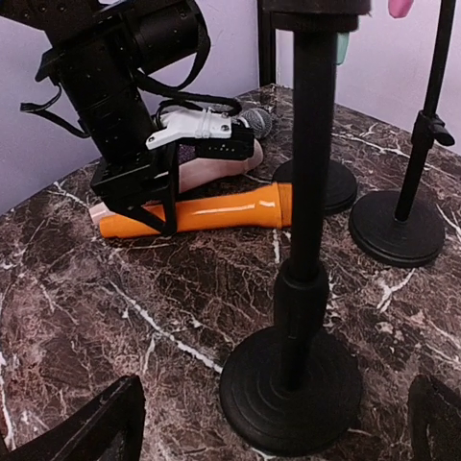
The stand located at column 398, row 230: how far in front of the fingers, along the direction the hand points? Answer: Estimated 9.6 inches.
Is the orange microphone located at column 266, row 206 leftward or rightward of the gripper? Answer: left
Is the stand located at column 398, row 230 on the left or right of the gripper as seen in the photo? Answer: Should be right.
